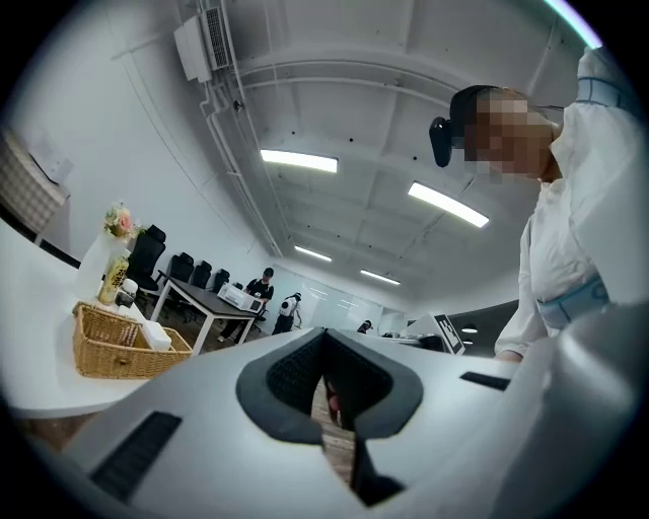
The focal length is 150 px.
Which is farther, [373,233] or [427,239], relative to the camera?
[373,233]

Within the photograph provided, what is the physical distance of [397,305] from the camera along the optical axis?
16.438 ft

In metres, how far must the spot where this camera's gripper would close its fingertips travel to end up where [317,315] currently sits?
5.06

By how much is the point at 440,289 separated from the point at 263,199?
18.922ft

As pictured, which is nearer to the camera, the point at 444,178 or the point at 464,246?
the point at 444,178

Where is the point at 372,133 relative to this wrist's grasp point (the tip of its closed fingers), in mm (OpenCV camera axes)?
(723, -1896, 1769)

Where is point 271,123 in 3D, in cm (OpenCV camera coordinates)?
(-94.4, -240.1, 217.1)

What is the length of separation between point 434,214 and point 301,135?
9.827 feet

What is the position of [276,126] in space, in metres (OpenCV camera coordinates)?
(-0.850, -2.339, 2.205)

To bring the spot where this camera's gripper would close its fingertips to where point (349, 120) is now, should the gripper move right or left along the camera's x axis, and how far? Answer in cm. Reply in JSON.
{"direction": "right", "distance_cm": 37.0}

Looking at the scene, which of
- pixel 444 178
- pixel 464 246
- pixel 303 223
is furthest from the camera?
pixel 303 223

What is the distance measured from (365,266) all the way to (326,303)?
6.620 ft

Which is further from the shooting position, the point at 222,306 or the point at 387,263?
the point at 387,263

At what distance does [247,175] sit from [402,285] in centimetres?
595.2

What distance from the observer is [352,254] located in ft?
17.37

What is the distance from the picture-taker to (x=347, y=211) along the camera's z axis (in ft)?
12.26

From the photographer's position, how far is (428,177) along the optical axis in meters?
2.09

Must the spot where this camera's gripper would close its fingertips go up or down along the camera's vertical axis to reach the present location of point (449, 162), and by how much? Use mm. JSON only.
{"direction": "up", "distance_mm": 1477}

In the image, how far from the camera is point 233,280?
4.00 m

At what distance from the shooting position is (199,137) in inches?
68.34

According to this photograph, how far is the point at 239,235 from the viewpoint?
3.77 metres

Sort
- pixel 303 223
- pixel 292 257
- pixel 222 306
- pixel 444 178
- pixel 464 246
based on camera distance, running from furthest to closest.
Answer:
pixel 292 257
pixel 303 223
pixel 464 246
pixel 444 178
pixel 222 306

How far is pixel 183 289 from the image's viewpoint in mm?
1220

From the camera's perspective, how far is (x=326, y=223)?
4.54 metres

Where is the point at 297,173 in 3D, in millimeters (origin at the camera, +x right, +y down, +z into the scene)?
(-590, -1865, 3202)

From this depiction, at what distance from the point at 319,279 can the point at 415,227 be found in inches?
135.90

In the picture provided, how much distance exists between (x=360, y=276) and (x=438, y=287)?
2.64 meters
